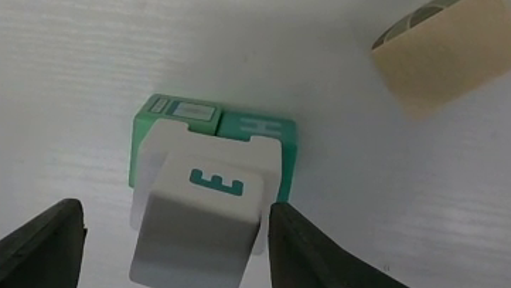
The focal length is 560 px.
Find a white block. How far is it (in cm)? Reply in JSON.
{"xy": [203, 212], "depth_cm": 14.3}
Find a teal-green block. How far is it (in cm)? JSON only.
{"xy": [237, 125], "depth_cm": 20.8}
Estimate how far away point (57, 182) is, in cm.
24.7
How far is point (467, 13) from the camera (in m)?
0.180
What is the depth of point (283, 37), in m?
0.212
